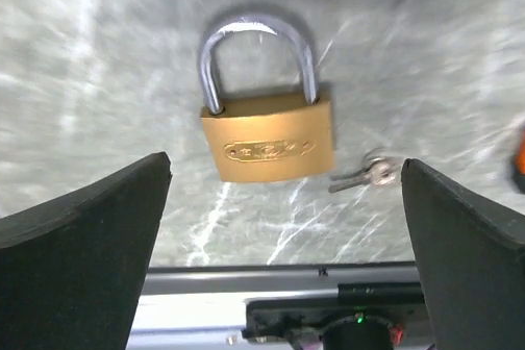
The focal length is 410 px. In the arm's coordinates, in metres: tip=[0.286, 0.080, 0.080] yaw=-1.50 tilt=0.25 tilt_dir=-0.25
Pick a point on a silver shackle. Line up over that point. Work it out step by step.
Silver shackle: pixel (263, 23)
Spot straight below the gripper: (280, 66)
Gap right in the image ≈ -0.007 m
Gap up in the image ≈ 0.025 m
Image right, in the arm's axes = (cos(yaw), sin(yaw)) = (cos(-1.50), sin(-1.50)) = (0.071, -0.997)
Image up, in the arm's axes = (-sin(yaw), cos(yaw)) = (0.997, 0.071)
Move = gap right · image right + gap up · image up = -0.007 · (0.071, -0.997) + 0.025 · (0.997, 0.071) = (0.024, 0.009) m
Target = tip + move = (0.286, 0.080) + (0.024, 0.009) = (0.310, 0.089) m
Length of the move = √(0.024² + 0.009²) = 0.026 m
Already lined up (within 0.02 m)? 0.026 ≥ 0.02, so no
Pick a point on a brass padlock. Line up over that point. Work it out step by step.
Brass padlock: pixel (265, 138)
Spot straight below the gripper: (280, 66)
Gap right in the image ≈ -0.009 m
Gap up in the image ≈ -0.034 m
Image right, in the arm's axes = (cos(yaw), sin(yaw)) = (cos(-1.50), sin(-1.50)) = (0.071, -0.997)
Image up, in the arm's axes = (-sin(yaw), cos(yaw)) = (0.997, 0.071)
Move = gap right · image right + gap up · image up = -0.009 · (0.071, -0.997) + (-0.034) · (0.997, 0.071) = (-0.035, 0.007) m
Target = tip + move = (0.286, 0.080) + (-0.035, 0.007) = (0.251, 0.087) m
Length of the move = √((-0.035)² + 0.007²) = 0.036 m
Already lined up (within 0.02 m)? 0.036 ≥ 0.02, so no
